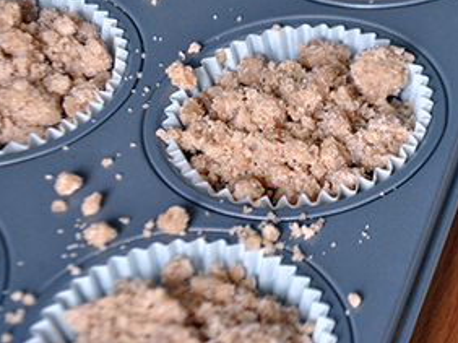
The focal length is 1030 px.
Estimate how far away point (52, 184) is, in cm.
23.4
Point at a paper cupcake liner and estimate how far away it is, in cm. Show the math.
Pixel: (289, 51)
Edge pixels: (166, 116), (429, 96)
Size in pixels = sqrt((429 - 166)^2 + (116 - 96)^2) = 264 px
Actual size: about 6.7 cm
Distance from the camera = focal length * actual size / size in pixels = 1030 * 6.7 / 264 = 26.1 cm
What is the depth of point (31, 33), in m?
0.263
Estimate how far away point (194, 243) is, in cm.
22.4
